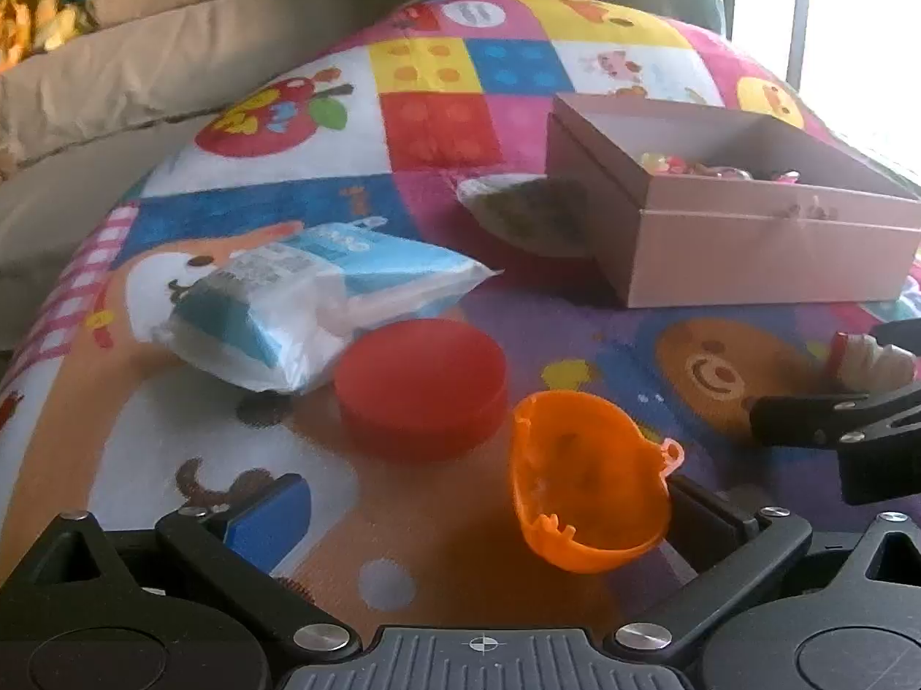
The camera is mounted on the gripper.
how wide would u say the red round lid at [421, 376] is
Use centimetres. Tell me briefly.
The red round lid at [421, 376] measures 6.0 cm across.
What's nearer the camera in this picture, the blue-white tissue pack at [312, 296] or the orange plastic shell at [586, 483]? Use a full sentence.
Of the two, the blue-white tissue pack at [312, 296] and the orange plastic shell at [586, 483], the one nearest the camera is the orange plastic shell.
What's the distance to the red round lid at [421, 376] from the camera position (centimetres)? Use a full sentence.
The red round lid at [421, 376] appears at a camera distance of 19.3 cm.
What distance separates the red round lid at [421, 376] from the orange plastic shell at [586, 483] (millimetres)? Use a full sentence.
The estimated distance from the orange plastic shell at [586, 483] to the red round lid at [421, 376] is 77 mm.
